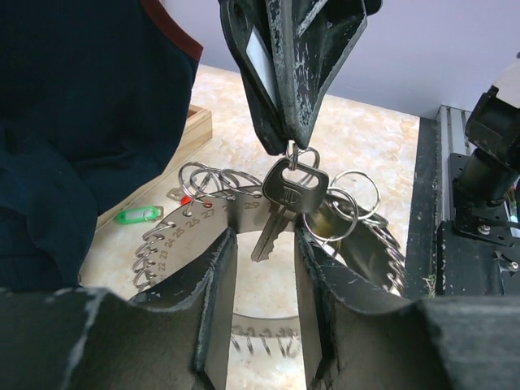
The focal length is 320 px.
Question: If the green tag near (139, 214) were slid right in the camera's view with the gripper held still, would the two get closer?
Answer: yes

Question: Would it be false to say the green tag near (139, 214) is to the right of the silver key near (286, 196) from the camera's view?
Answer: yes

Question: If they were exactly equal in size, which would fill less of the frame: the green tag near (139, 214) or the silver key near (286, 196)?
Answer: the green tag

